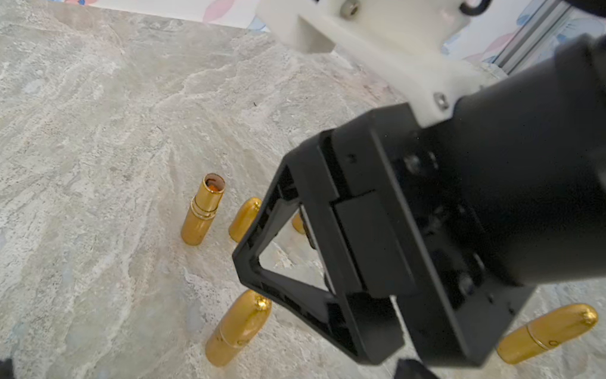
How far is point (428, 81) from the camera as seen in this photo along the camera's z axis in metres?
0.137

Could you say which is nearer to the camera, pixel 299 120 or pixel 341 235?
pixel 341 235

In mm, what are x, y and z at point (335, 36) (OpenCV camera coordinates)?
(11, -52, 146)

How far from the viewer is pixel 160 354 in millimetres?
240

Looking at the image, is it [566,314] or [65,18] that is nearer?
[566,314]

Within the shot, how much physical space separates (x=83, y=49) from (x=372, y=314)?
14.70 inches

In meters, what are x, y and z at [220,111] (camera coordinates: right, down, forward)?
(-0.085, -0.074, 0.398)

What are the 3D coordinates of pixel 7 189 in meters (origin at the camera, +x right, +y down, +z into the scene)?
(-0.208, 0.002, 0.245)

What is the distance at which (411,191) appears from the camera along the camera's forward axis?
11.7 centimetres

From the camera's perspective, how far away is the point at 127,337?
23.5 centimetres

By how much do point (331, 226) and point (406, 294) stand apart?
0.025 m

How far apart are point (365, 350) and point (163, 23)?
43.8cm

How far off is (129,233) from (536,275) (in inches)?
9.31

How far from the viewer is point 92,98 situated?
1.082ft

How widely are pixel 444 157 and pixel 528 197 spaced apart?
22 mm

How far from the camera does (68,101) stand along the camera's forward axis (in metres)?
0.314

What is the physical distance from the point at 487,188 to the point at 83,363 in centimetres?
21.7

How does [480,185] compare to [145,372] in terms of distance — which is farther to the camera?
[145,372]

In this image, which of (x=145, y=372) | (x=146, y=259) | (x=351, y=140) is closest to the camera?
(x=351, y=140)

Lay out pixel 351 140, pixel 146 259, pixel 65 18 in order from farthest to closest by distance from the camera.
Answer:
1. pixel 65 18
2. pixel 146 259
3. pixel 351 140

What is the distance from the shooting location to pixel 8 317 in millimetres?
206

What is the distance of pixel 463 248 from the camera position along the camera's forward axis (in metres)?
0.127

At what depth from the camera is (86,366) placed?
0.215 m
